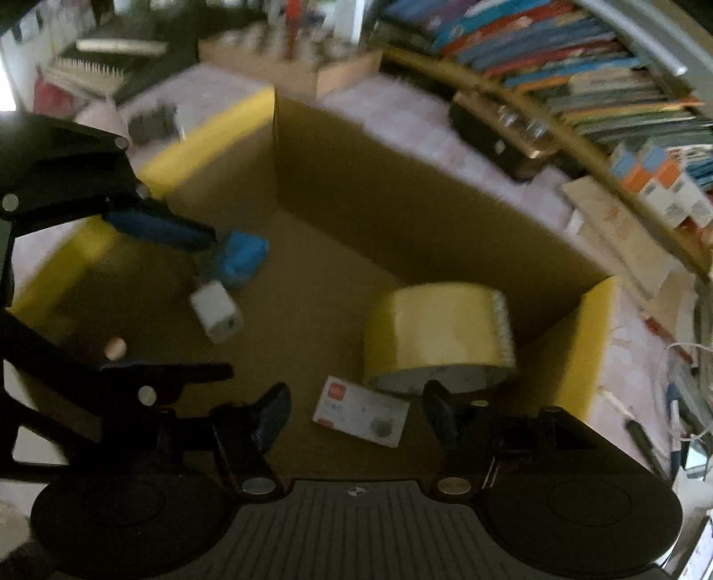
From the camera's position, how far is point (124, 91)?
348 millimetres

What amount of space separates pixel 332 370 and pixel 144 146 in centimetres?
34.4

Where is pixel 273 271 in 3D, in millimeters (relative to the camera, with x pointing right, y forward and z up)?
(-64, 245, 27)

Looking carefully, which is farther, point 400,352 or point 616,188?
point 616,188

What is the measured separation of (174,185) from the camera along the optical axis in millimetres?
155

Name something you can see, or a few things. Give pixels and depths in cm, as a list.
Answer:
- dark case (495, 134): 31.2 cm
- open cardboard box (401, 196): 18.6 cm
- small white-and-red box (361, 411): 19.1 cm
- bookshelf (579, 76): 30.8 cm
- yellow tape roll (439, 333): 15.3 cm
- pink tablecloth (401, 116): 36.7 cm

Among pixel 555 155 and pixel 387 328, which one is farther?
pixel 555 155

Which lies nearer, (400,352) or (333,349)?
(400,352)

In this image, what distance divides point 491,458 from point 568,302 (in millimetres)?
141

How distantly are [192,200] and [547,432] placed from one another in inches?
8.08

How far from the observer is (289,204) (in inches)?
10.19

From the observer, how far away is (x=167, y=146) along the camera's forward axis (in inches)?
11.97

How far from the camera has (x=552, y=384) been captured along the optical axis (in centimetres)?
13.9

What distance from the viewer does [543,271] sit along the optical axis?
165mm

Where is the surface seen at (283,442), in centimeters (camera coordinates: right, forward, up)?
(-4.7, 19.3, -8.3)

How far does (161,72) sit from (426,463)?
2.100 ft

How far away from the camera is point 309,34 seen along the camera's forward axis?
0.392m

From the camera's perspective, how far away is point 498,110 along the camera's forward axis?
0.312 m
